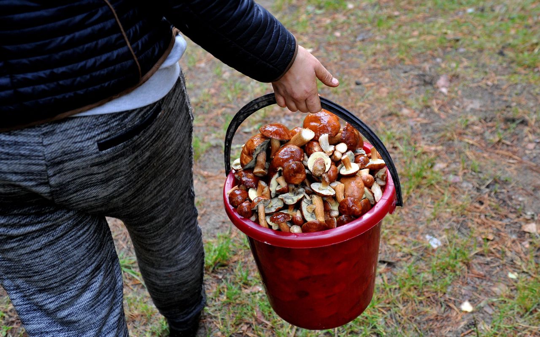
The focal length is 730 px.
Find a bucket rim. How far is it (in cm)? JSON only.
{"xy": [312, 236], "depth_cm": 123.0}
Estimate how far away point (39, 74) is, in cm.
98.5
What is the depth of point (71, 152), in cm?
104.0
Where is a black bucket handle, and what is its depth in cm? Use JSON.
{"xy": [331, 109], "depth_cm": 125.3}
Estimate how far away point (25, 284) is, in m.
1.127
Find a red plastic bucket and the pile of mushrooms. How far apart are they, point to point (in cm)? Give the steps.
Red plastic bucket: pixel (318, 263), depth: about 129.1 cm
Pile of mushrooms: pixel (306, 175), depth: about 131.3 cm
Offset in the image plane: about 15.5 cm
Depth offset = 131.3 - 129.1 = 2.2 cm
Distance = sqrt(offset in the image plane^2 + depth offset^2) = sqrt(15.5^2 + 2.2^2) = 15.7 cm
